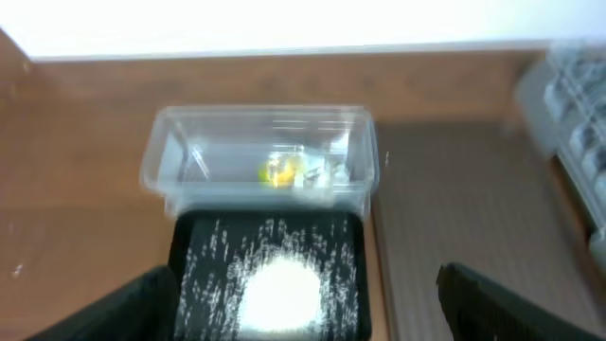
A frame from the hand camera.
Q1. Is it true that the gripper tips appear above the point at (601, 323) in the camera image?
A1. yes

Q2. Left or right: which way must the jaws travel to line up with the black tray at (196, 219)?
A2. left

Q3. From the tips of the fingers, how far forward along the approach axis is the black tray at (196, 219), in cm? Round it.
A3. 33

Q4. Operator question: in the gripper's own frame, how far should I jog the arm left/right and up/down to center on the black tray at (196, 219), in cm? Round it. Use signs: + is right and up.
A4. [-17, -21]

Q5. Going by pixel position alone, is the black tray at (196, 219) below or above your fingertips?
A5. above

